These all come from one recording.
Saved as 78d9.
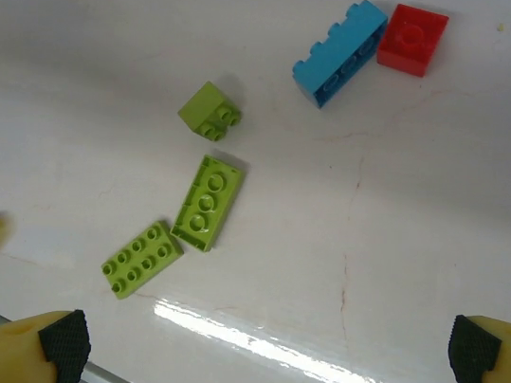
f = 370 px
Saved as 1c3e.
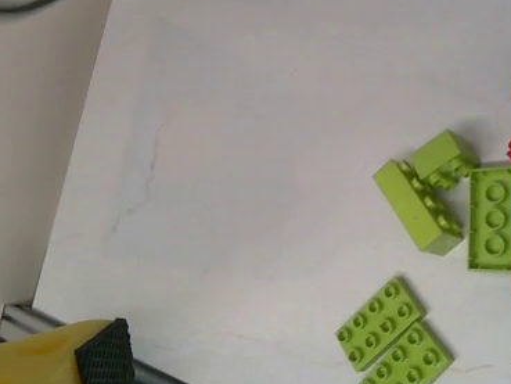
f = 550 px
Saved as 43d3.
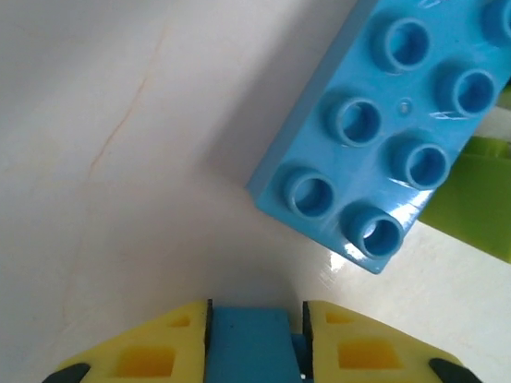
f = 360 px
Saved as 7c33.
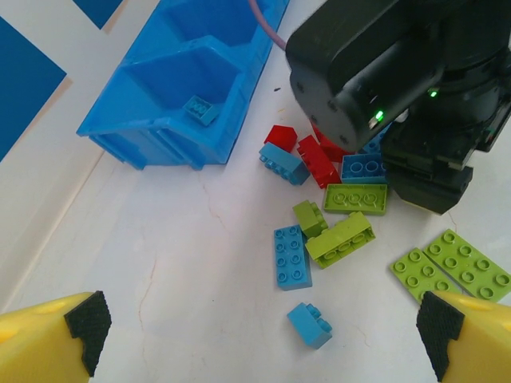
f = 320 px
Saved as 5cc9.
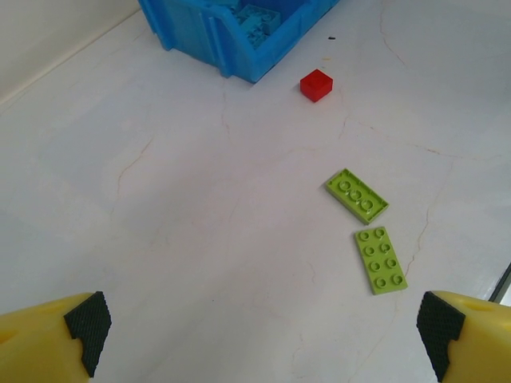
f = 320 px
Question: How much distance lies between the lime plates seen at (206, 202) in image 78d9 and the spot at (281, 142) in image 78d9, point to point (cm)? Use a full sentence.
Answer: The straight-line distance between the lime plates seen at (206, 202) in image 78d9 and the spot at (281, 142) in image 78d9 is 6.9 cm.

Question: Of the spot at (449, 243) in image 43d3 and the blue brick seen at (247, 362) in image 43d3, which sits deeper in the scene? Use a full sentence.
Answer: Of the spot at (449, 243) in image 43d3 and the blue brick seen at (247, 362) in image 43d3, the more remote from the camera is the spot at (449, 243) in image 43d3.

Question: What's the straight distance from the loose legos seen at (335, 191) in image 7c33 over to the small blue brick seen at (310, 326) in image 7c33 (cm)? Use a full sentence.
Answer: The estimated distance from the small blue brick seen at (310, 326) in image 7c33 to the loose legos seen at (335, 191) in image 7c33 is 14.5 cm.

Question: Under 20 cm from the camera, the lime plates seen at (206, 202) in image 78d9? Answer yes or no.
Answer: no

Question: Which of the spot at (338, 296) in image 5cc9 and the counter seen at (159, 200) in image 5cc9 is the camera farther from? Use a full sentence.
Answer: Seen from the camera, of the spot at (338, 296) in image 5cc9 and the counter seen at (159, 200) in image 5cc9 the further one is the counter seen at (159, 200) in image 5cc9.

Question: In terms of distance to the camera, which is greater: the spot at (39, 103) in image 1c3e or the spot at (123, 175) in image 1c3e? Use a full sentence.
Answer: Of the spot at (39, 103) in image 1c3e and the spot at (123, 175) in image 1c3e, the more remote from the camera is the spot at (39, 103) in image 1c3e.

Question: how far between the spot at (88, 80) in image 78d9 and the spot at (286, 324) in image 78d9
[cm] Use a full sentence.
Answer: The Euclidean distance from the spot at (88, 80) in image 78d9 to the spot at (286, 324) in image 78d9 measures 26.2 cm.

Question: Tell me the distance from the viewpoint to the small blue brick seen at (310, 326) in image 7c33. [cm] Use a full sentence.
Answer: Looking through the camera, the small blue brick seen at (310, 326) in image 7c33 is about 27.4 cm away.

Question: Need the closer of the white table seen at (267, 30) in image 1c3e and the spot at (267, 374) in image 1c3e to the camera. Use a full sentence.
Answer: Of the white table seen at (267, 30) in image 1c3e and the spot at (267, 374) in image 1c3e, the one in front from the camera's view is the spot at (267, 374) in image 1c3e.

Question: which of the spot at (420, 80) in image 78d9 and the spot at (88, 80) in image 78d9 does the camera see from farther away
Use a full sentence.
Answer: Of the spot at (420, 80) in image 78d9 and the spot at (88, 80) in image 78d9, the more distant from the viewpoint is the spot at (88, 80) in image 78d9.

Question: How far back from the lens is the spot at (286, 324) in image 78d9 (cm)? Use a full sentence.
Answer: Relative to the camera, the spot at (286, 324) in image 78d9 sits at a depth of 25.3 cm.

